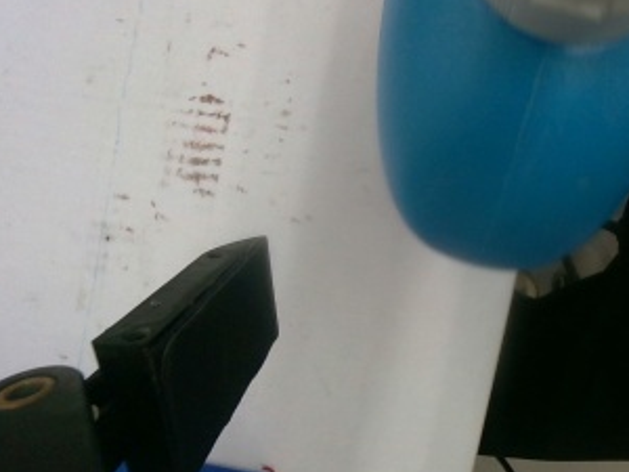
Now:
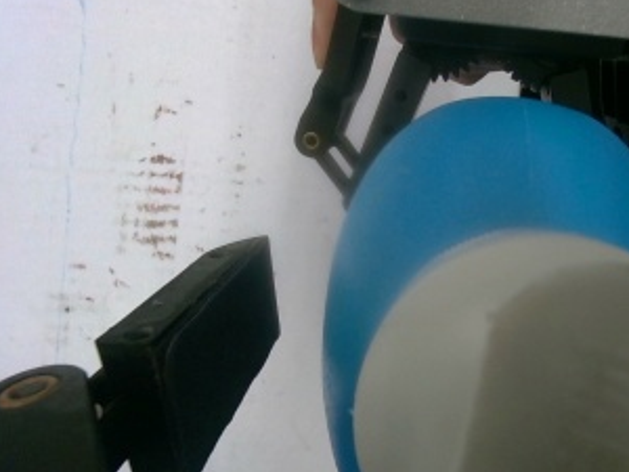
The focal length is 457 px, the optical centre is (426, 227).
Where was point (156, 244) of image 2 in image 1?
[198, 181]
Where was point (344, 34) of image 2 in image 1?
moved
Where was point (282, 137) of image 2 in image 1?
[329, 86]
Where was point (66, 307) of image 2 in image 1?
[106, 236]
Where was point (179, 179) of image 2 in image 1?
[226, 119]
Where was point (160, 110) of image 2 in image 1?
[213, 51]
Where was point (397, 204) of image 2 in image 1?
moved
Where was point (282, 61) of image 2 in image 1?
[335, 13]
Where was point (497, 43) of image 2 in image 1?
moved
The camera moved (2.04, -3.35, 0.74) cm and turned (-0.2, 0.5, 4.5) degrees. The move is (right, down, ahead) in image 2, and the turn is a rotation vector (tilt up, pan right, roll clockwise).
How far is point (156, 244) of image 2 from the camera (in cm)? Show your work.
Match in image 1: (198, 181)
Lens distortion: small
Corrected for the turn = (198, 181) rotated by (0.2, -0.5, -4.5) degrees = (190, 197)
Parallax in y = 197 - 244 = -47 px
Pixels from centre = 197 - 227 = -30 px
Depth = (focal length * move down - pixels from centre * move ahead) / parallax = (457 * (-3.35) - (-30) * 0.74) / (-47) = (-1530.95 - (-22.2)) / (-47) = -1508.75 / (-47) = 32.1 cm
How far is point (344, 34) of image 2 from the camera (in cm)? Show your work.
Match in image 1: it moved, so can't triangulate
Depth: about 9.6 cm
